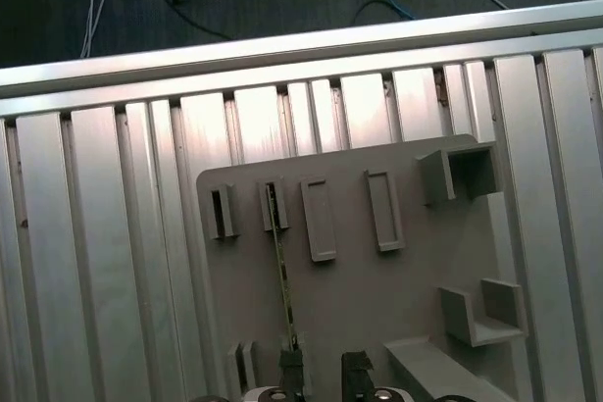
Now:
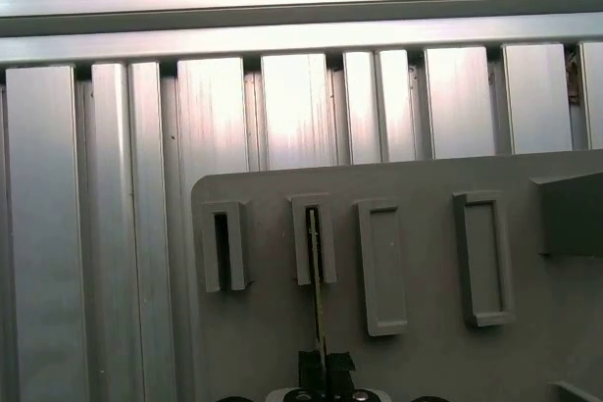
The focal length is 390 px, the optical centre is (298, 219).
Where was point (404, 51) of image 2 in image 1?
[327, 80]
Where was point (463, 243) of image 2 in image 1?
[369, 200]
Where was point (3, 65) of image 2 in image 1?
[69, 109]
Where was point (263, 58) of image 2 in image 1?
[235, 91]
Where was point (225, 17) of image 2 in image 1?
[208, 66]
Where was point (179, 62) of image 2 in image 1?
[182, 98]
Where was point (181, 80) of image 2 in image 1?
[184, 110]
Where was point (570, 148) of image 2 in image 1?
[440, 135]
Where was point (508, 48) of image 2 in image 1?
[395, 73]
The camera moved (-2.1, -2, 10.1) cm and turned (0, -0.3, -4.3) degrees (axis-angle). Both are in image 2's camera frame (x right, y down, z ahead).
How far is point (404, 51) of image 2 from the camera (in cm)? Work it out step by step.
Match in image 1: (327, 80)
Lens distortion: small
With the camera's turn undone = (327, 80) rotated by (0, 0.3, 4.3) degrees = (339, 83)
Shift in x = 339 − 404 = -65 px
Pixels from centre = 339 − 298 = 41 px
Depth = (focal length × move right − pixels from centre × move ahead) ÷ shift = (390 × (-2.1) − 41 × 10.1) ÷ (-65) = (-819 − 414.1) ÷ (-65) = -1233.1 ÷ (-65) = 19.0 cm
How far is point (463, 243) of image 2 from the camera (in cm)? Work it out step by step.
Match in image 1: (369, 200)
Lens distortion: small
With the camera's turn undone = (369, 200) rotated by (0, 0.3, 4.3) degrees = (372, 205)
Shift in x = 372 − 463 = -91 px
Pixels from centre = 372 − 298 = 74 px
Depth = (focal length × move right − pixels from centre × move ahead) ÷ shift = (390 × (-2.1) − 74 × 10.1) ÷ (-91) = (-819 − 747.4) ÷ (-91) = -1566.4 ÷ (-91) = 17.2 cm
